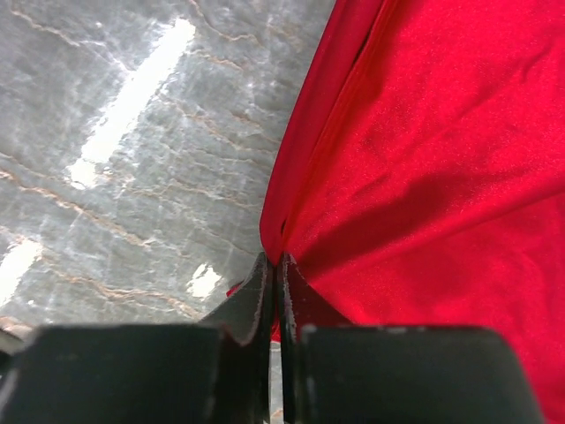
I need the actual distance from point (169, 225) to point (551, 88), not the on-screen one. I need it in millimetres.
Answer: about 164mm
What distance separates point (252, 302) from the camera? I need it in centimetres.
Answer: about 9.2cm
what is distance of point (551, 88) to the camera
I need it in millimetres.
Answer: about 136mm
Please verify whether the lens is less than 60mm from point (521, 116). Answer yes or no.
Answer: no
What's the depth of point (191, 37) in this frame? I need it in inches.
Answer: about 4.8in
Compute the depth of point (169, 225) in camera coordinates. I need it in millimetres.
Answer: about 145mm
